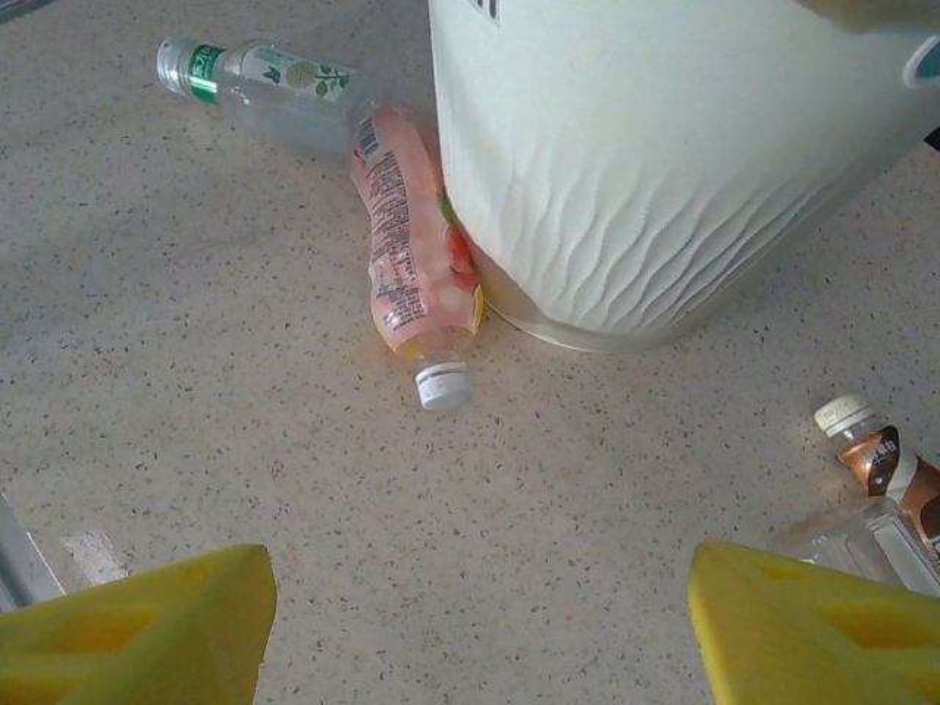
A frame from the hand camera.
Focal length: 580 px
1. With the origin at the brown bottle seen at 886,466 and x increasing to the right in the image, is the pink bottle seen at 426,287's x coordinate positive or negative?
negative
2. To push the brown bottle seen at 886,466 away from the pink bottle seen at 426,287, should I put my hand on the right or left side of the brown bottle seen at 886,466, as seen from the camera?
left
